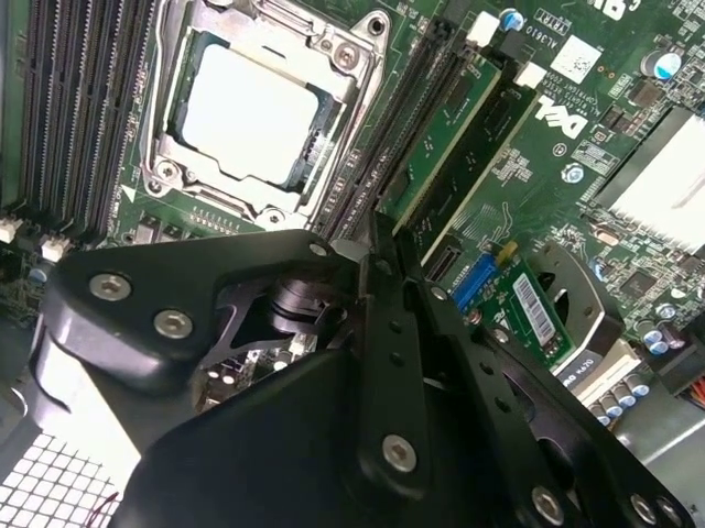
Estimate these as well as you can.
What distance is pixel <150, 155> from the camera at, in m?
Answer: around 0.174 m
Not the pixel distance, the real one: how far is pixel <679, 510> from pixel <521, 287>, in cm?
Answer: around 8.7 cm
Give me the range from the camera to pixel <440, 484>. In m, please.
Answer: around 0.070 m
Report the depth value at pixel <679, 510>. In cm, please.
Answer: around 8.3 cm
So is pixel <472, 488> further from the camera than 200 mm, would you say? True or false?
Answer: false
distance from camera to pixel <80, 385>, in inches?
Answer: around 2.8 in
